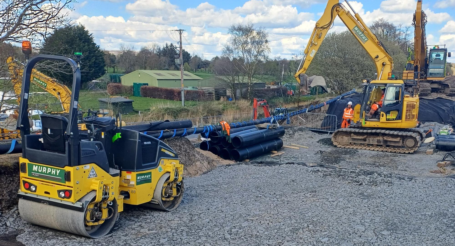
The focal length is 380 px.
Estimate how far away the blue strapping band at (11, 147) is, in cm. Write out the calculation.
Opposite edges: (15, 139), (7, 154)
Real size: about 31.8 cm
Apparent size = sqrt((15 - 7)^2 + (154 - 139)^2) = 17 px
Depth = focal length * real size / apparent size = 380 * 31.8 / 17 = 710.8 cm
